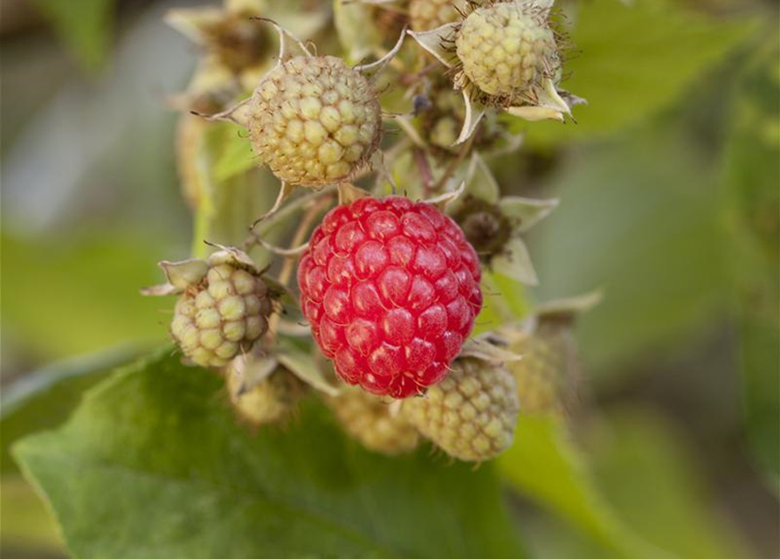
1. Which object has the greater depth, the unripe green raspberry @ (314, 120) or the point at (316, 469)?
point at (316, 469)
2. Guess how far the dried sepal @ (178, 277) is from the lens. [cm] Digits only.
17.6
3. From where this photo was taken, how far away is the ripe red raspberry @ (390, 293) in cm? Digits only.
16.9
4. i need the depth for the point at (316, 417)
[cm] Digits only.
21.4
5. So how far is the ripe red raspberry @ (390, 293) from the dried sepal @ (178, 277) in cm? Digits only.
2.3
6. From where this photo was taken, how far away is the point at (270, 410) in cm? Digits only.
18.8
7. From where this photo was taken, how far away is the point at (401, 81) in cm? Digits only.
18.7
